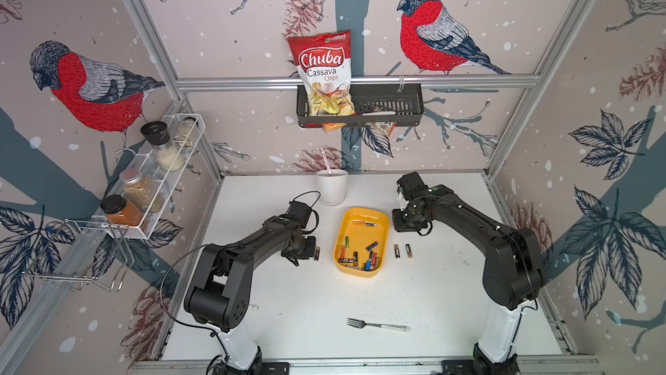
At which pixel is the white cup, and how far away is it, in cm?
(331, 185), 104.1 cm
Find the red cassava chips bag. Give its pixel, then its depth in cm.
(326, 81), 86.0 cm
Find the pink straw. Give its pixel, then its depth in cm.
(323, 154), 109.4 cm
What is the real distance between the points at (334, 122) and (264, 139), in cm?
39.4
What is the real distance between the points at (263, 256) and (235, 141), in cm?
74.4
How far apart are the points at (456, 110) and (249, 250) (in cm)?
93.4
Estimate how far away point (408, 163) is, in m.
1.257
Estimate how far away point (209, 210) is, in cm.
118.2
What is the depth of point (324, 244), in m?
1.012
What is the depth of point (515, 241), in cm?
54.2
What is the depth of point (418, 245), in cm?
99.8
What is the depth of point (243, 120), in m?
1.097
